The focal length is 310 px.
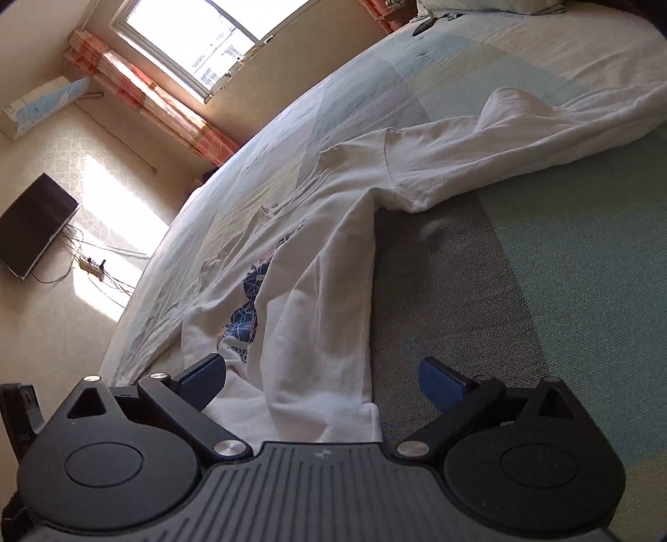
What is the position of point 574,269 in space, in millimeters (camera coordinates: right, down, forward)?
(141, -10, 132)

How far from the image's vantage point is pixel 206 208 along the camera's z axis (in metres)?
0.997

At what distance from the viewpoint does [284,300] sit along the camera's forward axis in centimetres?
29.2

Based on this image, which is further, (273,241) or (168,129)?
(168,129)

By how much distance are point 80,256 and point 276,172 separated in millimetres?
1817

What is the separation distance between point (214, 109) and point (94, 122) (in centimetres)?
116.7

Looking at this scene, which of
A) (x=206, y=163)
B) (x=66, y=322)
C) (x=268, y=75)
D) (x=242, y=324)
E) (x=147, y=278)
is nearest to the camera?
(x=242, y=324)

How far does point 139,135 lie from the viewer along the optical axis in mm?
2263

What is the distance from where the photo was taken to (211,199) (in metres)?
1.076

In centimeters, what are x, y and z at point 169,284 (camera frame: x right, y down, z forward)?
(-41.1, -0.7, 76.1)

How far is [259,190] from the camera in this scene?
64.3cm

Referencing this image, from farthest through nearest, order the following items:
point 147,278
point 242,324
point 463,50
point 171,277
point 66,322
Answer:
1. point 66,322
2. point 147,278
3. point 171,277
4. point 463,50
5. point 242,324

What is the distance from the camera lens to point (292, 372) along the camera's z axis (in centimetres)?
22.3

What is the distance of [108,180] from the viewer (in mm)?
1958

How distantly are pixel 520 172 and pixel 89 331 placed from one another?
2.126m

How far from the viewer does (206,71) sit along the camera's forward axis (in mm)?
2082

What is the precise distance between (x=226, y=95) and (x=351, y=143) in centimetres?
245.0

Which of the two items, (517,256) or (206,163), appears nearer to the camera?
(517,256)

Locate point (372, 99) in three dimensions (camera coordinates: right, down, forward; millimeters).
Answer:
(94, -355, 506)

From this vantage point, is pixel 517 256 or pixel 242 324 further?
pixel 242 324

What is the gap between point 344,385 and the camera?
0.201m

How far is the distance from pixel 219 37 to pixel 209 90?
1.665 ft

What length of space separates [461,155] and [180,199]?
9.182 feet
